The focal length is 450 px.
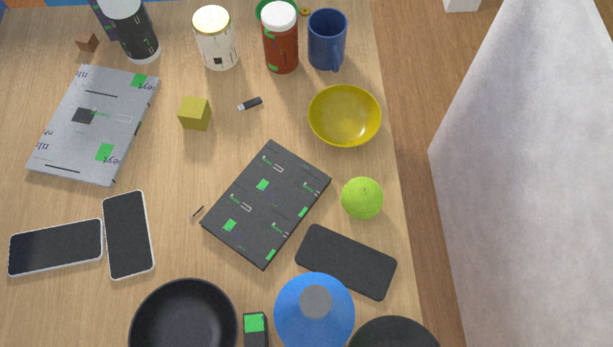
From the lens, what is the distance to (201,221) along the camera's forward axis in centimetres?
74.7

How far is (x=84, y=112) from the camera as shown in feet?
2.771

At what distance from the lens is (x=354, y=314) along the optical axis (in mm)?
474

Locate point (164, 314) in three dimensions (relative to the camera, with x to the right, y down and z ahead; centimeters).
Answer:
(-21.9, 21.8, 68.7)

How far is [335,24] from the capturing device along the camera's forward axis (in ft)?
2.875

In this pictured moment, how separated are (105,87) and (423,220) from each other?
3.820ft

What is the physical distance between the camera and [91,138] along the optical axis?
32.30 inches

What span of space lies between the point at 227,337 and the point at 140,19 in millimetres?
584

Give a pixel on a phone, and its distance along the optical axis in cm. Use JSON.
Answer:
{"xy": [127, 236], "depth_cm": 74.6}

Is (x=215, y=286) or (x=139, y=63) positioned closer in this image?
(x=215, y=286)

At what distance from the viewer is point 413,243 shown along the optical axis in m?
1.585

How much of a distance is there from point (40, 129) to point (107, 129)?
136mm

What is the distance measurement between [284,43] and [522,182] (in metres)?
0.634

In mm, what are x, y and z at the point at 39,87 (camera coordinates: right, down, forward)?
(-531, -170, 885)

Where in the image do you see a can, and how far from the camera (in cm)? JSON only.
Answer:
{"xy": [215, 37], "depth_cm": 81.1}

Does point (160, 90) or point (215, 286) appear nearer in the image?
point (215, 286)

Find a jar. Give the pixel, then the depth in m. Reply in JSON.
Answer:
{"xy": [280, 37], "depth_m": 0.795}

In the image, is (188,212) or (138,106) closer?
(188,212)

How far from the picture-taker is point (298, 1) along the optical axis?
0.983 m

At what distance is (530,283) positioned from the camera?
1014mm

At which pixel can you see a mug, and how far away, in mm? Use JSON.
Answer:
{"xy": [324, 45], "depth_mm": 835}
